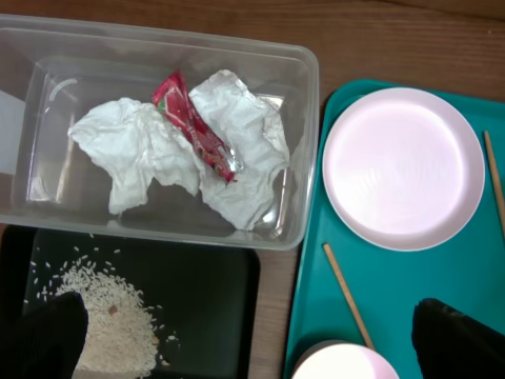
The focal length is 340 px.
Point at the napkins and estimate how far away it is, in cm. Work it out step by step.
Pixel: (141, 158)
Opposite edges: (106, 171), (180, 132)
Span in the image = √((180 − 106)² + (171 − 132)²) = 84 px
Physical span ≈ 9.6 cm
Depth = focal length × physical span / span in the image = 340 × 9.6 / 84 = 38.9 cm
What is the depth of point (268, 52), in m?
0.316
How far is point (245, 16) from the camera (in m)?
0.422
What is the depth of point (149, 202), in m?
0.397
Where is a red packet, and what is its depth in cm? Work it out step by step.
Pixel: (195, 124)
Opposite edges: (163, 82), (226, 181)
Span in the image = √((226 − 163)² + (181 − 82)²) = 117 px
Physical span ≈ 12.6 cm
Depth = focal length × physical span / span in the image = 340 × 12.6 / 117 = 36.6 cm
